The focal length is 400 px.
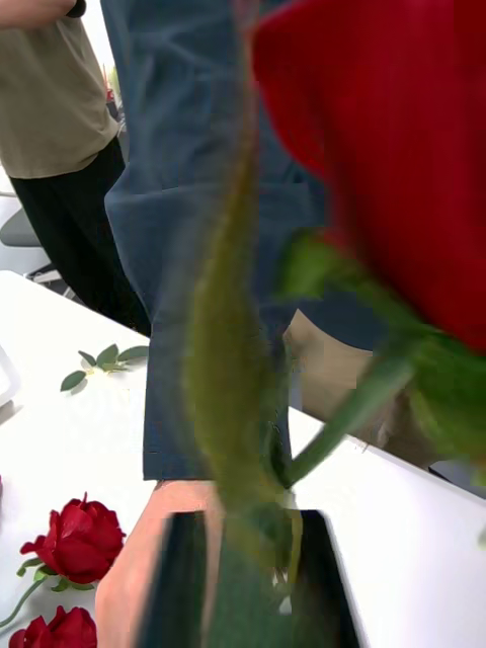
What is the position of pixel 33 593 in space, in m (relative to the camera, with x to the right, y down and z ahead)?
(-0.200, 0.263, 0.385)

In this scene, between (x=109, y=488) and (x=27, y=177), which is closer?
(x=109, y=488)

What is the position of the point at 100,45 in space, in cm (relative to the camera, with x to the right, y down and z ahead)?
(-73.0, -149.4, 209.4)

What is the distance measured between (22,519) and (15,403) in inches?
7.62

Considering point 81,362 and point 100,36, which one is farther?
point 100,36

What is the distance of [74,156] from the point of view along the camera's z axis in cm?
114.2

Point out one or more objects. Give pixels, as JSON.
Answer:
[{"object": "artificial red rose", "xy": [400, 152]}]

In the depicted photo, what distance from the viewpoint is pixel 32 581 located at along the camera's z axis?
0.393 meters

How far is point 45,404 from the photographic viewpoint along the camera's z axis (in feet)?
1.890

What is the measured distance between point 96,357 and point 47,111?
80.0 centimetres

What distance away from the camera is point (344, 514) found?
1.337ft

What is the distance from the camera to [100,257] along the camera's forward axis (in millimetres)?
1453

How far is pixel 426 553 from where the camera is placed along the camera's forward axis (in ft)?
1.218

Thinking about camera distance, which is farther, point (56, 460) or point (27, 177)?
point (27, 177)

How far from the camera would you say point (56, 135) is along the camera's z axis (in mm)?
1096

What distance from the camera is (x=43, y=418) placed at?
55.6 cm

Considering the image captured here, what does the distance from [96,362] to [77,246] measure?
0.929m

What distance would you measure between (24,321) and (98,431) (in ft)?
1.114
